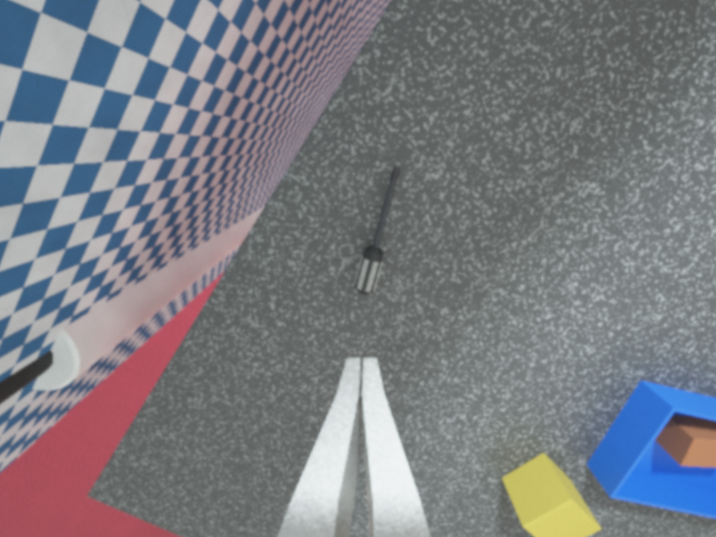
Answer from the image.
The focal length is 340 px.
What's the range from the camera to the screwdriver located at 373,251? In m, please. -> ~0.288 m
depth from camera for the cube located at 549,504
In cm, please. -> ~34.0 cm
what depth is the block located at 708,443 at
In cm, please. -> ~32.9 cm
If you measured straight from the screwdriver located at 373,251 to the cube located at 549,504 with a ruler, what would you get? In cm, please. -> ~31.3 cm
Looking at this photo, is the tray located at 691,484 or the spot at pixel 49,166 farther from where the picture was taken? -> The tray located at 691,484
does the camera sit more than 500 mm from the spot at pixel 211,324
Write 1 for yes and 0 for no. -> 0
